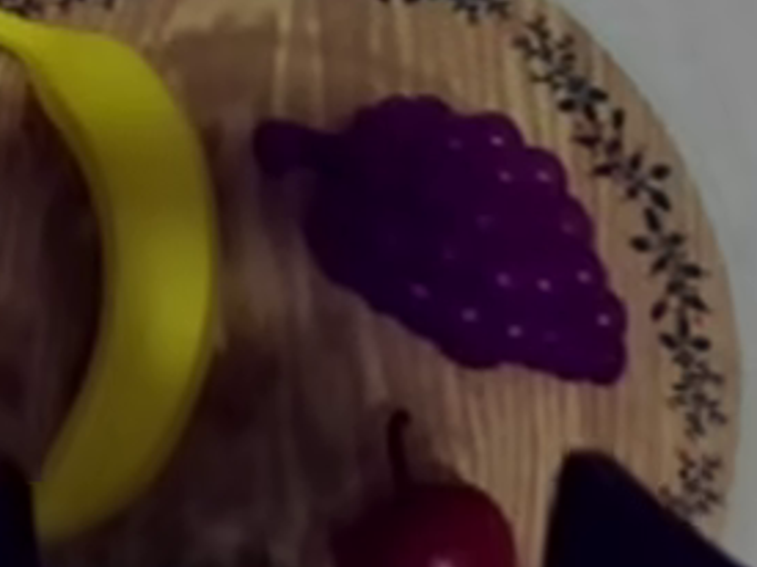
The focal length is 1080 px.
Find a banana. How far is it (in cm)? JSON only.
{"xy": [103, 94], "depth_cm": 28.0}
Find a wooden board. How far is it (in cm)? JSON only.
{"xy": [301, 4], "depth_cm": 32.2}
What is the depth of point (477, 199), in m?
0.283
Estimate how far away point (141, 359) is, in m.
0.266
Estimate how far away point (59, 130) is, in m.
0.299
